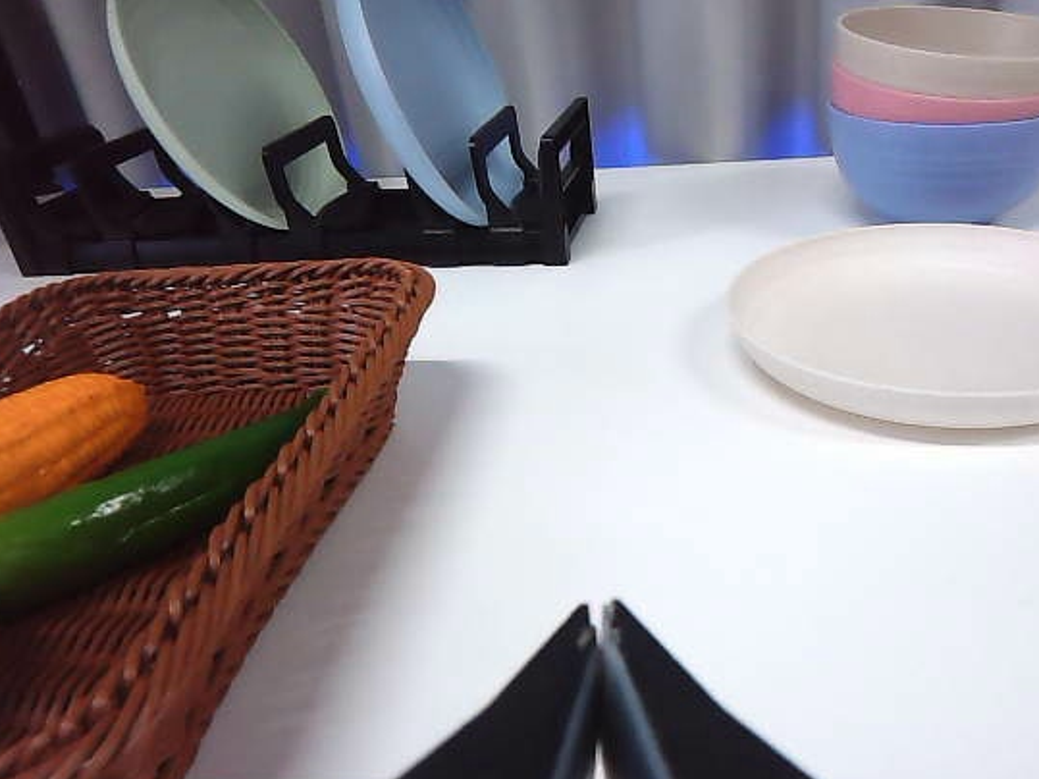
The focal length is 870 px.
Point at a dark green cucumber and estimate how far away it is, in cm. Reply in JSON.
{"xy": [133, 508], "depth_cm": 29.4}
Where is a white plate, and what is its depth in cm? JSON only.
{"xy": [957, 322], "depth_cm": 44.1}
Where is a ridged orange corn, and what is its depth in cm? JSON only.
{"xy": [47, 442], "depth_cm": 31.6}
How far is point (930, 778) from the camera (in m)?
0.229
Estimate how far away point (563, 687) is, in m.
0.102
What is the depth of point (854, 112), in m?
0.519
